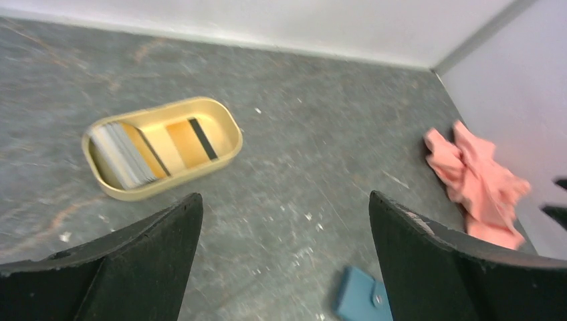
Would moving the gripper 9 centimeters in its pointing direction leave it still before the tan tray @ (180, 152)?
Yep
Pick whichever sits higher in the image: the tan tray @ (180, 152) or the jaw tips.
The tan tray @ (180, 152)
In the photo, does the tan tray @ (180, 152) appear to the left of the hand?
Yep
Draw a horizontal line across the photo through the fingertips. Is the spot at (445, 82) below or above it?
Above
